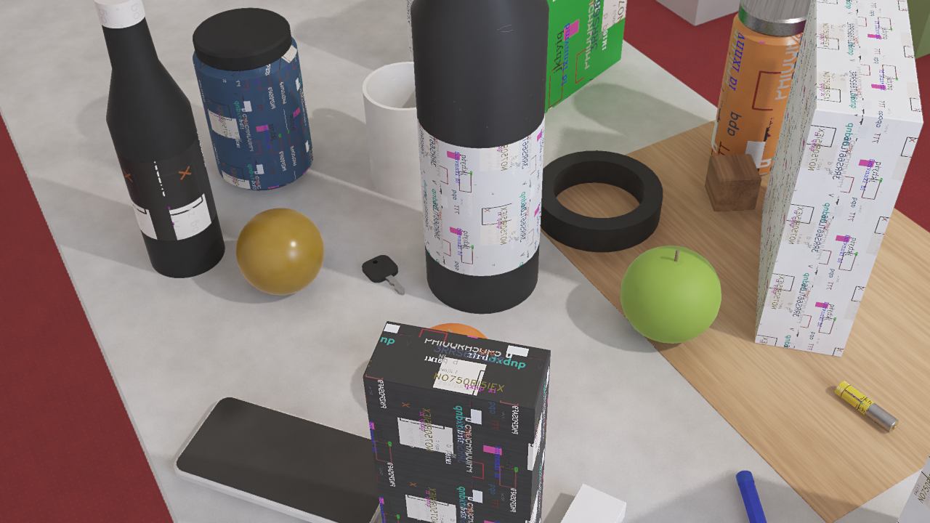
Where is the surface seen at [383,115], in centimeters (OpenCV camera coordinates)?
(-6.6, -11.8, 81.0)

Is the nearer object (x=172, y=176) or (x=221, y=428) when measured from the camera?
(x=221, y=428)

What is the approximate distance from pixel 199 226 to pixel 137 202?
0.049 metres

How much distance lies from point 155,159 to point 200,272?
0.116 meters

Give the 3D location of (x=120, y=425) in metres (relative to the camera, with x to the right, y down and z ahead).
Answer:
(-0.582, 0.277, 1.699)

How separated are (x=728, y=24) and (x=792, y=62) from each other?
1950mm

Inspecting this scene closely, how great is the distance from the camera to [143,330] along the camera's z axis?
75.6 cm

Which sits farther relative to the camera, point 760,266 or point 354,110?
point 354,110

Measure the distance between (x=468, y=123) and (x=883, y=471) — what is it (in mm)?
350

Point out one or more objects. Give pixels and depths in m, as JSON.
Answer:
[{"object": "jar", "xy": [758, 78], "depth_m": 0.806}, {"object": "box", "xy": [835, 171], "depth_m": 0.620}]

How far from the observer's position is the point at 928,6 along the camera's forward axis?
2397 mm

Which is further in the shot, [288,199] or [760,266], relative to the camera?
[288,199]

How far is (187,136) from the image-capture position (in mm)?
727

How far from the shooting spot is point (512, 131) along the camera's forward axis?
0.654 m

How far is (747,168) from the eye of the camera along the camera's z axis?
0.830 m

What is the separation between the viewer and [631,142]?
0.919 meters

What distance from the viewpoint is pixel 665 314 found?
27.32 inches

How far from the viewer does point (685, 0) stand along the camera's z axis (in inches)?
103.28
